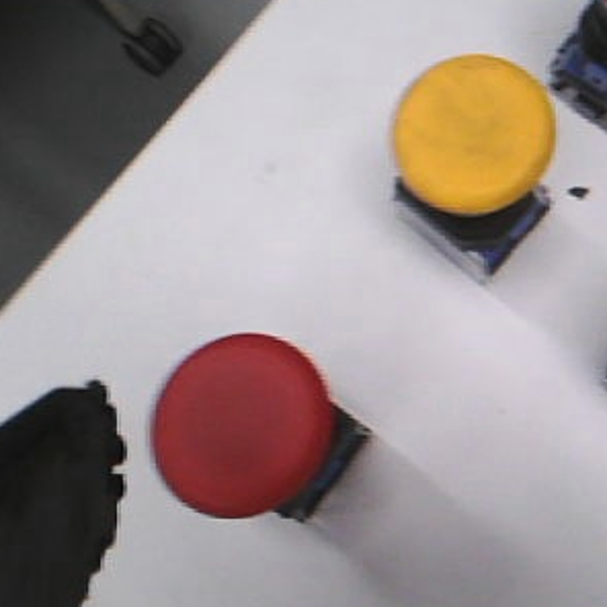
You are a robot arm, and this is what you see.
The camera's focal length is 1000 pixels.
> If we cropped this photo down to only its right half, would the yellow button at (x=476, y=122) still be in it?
Yes
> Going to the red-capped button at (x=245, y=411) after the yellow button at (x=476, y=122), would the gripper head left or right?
Left
